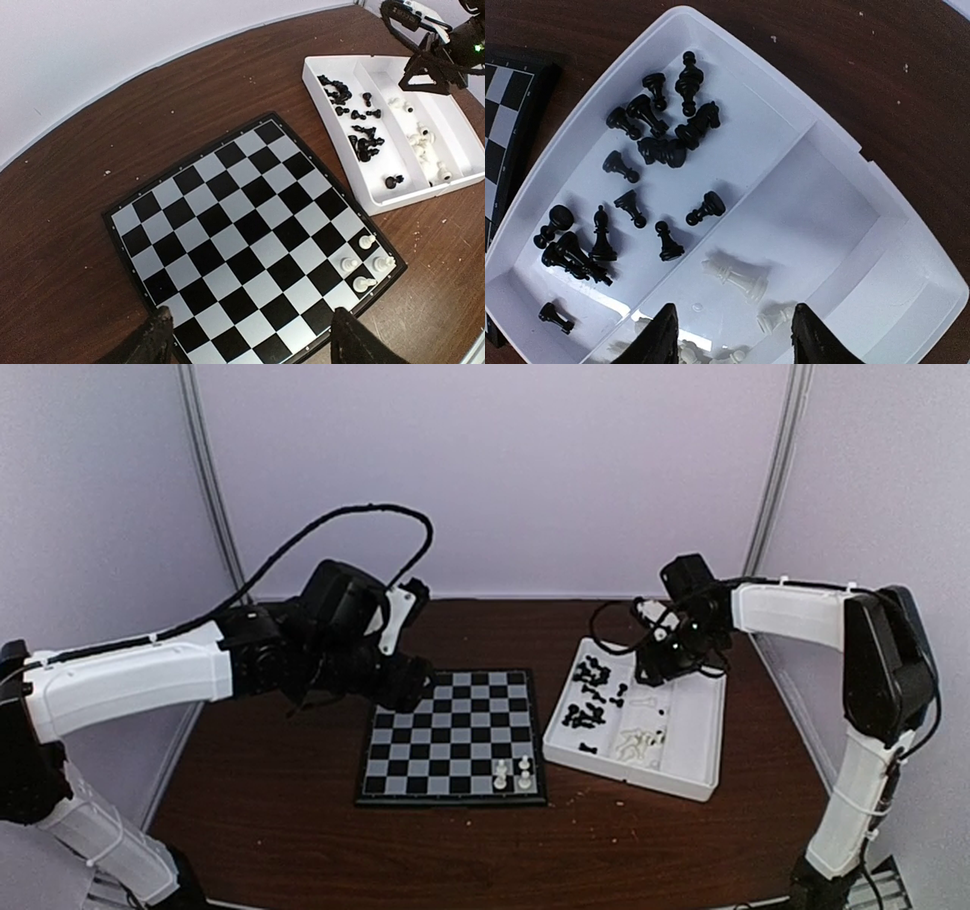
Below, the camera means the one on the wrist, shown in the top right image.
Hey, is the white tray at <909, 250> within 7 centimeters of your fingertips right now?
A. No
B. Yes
A

